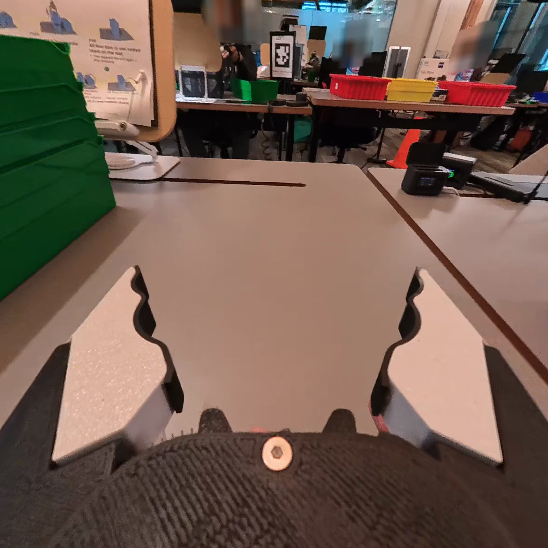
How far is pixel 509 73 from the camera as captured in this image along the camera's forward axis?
3.297 m

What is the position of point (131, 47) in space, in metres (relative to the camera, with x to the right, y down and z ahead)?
(-0.227, -0.361, 0.411)

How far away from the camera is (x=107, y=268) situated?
0.981ft

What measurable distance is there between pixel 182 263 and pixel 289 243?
145 mm

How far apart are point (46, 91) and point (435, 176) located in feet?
2.034

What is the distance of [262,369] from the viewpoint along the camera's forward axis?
20.7 cm

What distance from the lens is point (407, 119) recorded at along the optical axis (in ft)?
5.250

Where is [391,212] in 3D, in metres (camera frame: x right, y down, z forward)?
(0.211, -0.111, 0.452)

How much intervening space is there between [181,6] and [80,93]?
153.0 cm

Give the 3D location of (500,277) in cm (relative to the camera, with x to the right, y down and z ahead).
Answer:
(29.3, 0.4, 32.1)

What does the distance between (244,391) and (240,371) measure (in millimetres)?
17

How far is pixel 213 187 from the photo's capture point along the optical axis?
0.512 metres

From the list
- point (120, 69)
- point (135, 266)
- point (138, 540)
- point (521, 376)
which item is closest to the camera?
point (138, 540)

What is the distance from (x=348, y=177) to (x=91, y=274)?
53.9cm

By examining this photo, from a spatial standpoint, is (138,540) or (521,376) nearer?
(138,540)

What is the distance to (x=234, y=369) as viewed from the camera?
20.6 centimetres

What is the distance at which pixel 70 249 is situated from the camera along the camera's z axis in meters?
0.326

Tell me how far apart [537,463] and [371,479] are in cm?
3.7

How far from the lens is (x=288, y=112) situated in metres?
1.504

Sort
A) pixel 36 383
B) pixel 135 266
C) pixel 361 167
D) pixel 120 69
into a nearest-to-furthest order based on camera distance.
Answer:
pixel 36 383 < pixel 135 266 < pixel 120 69 < pixel 361 167

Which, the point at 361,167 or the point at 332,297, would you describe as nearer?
the point at 332,297

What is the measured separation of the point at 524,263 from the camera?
349 mm

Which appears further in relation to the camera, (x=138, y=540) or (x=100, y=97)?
(x=100, y=97)
